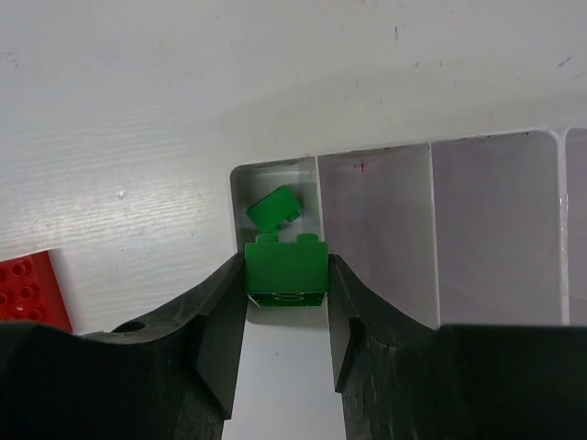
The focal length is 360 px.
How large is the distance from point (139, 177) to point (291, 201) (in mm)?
113

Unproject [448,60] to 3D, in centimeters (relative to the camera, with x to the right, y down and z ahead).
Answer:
(11.7, -12.6, 28.5)

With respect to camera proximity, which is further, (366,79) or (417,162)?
(366,79)

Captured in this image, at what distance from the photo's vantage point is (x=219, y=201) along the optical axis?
268mm

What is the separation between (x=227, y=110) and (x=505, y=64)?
0.749 feet

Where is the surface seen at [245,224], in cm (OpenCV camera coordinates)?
(-3.4, 0.4, 21.9)

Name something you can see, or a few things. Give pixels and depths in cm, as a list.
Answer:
- white tray (431,229): 17.0 cm
- green brick (285,270): 14.1 cm

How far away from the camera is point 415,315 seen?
19.5cm

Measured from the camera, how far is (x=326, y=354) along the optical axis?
28.6cm

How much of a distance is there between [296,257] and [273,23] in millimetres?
203

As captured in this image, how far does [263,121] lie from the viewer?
269 mm

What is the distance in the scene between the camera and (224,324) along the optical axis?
10.1 cm

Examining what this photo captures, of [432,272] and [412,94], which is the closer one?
[432,272]

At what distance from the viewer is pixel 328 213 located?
10.87 inches

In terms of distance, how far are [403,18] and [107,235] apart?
0.277m

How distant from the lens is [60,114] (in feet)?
0.818

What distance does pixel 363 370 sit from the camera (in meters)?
0.062

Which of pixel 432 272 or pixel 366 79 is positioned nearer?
pixel 432 272
